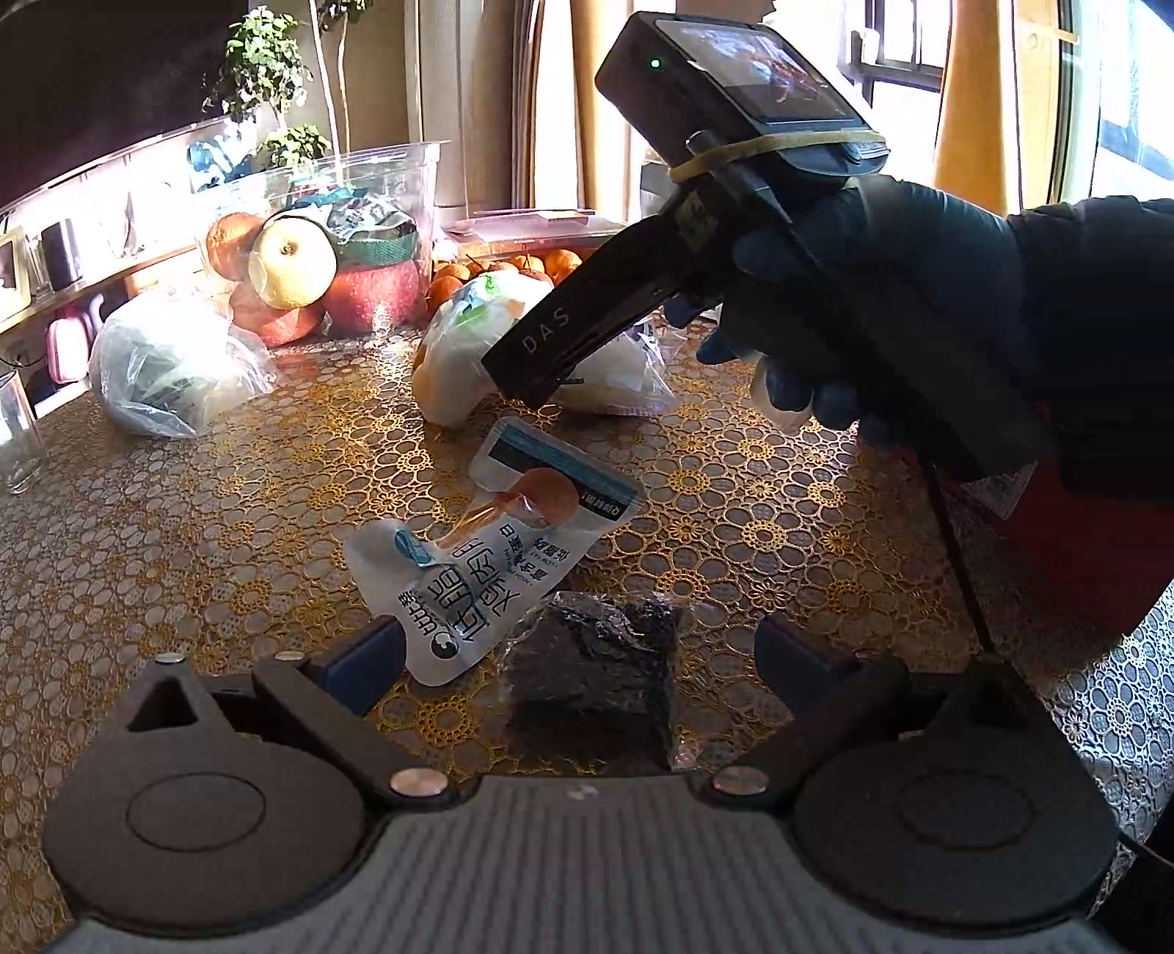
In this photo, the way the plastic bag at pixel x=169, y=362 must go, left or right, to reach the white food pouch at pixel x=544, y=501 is right.
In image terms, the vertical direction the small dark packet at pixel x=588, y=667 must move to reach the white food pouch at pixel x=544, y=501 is up.
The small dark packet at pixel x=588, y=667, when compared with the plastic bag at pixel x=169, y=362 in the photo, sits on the right.
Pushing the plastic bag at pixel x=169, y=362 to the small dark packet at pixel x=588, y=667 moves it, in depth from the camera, closer
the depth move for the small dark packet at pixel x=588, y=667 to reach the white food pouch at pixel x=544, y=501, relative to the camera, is farther
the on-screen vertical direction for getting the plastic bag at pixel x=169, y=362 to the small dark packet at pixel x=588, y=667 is down
